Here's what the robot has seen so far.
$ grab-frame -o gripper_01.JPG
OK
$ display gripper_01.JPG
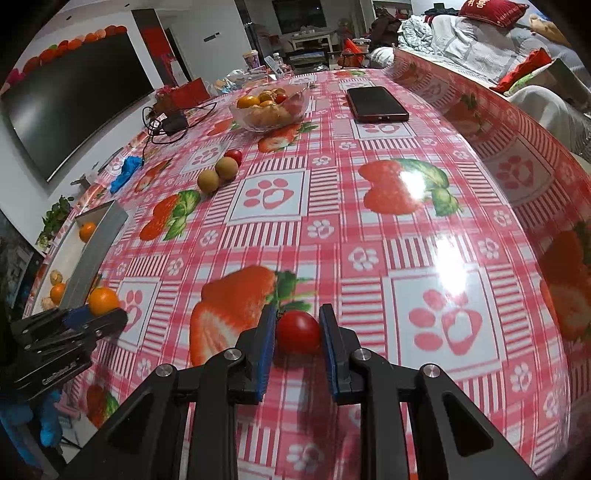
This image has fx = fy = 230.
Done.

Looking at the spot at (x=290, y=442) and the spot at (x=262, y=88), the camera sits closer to the spot at (x=290, y=442).
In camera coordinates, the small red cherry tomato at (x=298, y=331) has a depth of 4.1 in.
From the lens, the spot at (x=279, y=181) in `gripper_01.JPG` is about 8.3 in away.
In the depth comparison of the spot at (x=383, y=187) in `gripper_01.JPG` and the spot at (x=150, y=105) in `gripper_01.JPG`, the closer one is the spot at (x=383, y=187) in `gripper_01.JPG`.
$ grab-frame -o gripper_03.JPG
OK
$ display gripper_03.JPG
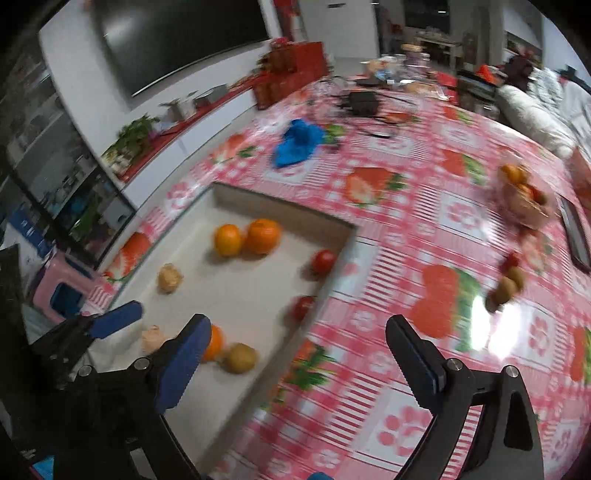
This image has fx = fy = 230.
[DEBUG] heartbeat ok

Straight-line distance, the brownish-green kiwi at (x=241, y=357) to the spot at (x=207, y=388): 2.2 in.
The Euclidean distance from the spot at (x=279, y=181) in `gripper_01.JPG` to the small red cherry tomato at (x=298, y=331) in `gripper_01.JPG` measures 5.9 in.
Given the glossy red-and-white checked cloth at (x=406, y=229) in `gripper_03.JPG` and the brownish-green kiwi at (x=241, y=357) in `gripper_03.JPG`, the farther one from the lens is the glossy red-and-white checked cloth.
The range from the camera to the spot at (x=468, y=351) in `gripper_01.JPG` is 3.6 in.
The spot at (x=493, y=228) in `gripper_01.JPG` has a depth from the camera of 5.0 in.
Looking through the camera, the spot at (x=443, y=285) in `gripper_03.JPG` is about 7.2 in away.
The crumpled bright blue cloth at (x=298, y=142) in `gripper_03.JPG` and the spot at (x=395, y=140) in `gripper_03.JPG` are 6.5 in apart.
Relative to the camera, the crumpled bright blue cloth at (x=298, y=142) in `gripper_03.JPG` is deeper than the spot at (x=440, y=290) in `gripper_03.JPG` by 6.2 in.
